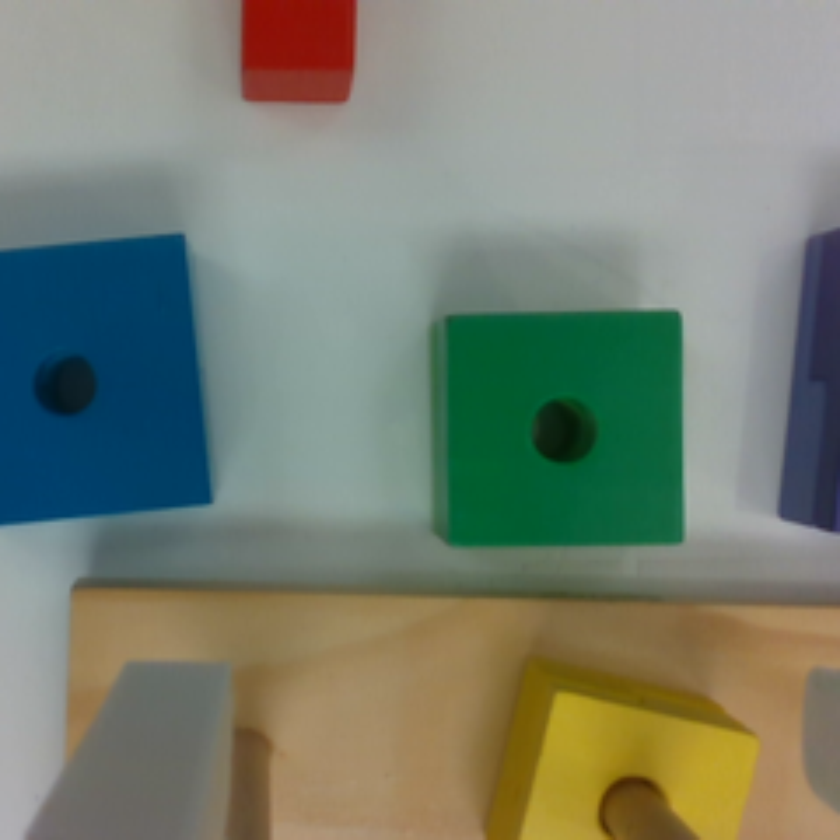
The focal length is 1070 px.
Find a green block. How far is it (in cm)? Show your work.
Location: (558, 404)
Edges: (435, 428), (680, 428)
Apparent span = 680 - 435 = 245 px
Physical span ≈ 6.1 cm
Distance = focal length * physical span / apparent span = 1070 * 6.1 / 245 = 26.6 cm
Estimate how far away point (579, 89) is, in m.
0.302
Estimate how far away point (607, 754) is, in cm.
25.8
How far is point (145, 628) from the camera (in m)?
0.285
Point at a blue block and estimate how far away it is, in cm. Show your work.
Location: (61, 348)
Edges: (50, 250), (77, 515)
Apparent span = sqrt((77 - 50)^2 + (515 - 250)^2) = 266 px
Physical span ≈ 6.8 cm
Distance = focal length * physical span / apparent span = 1070 * 6.8 / 266 = 27.4 cm
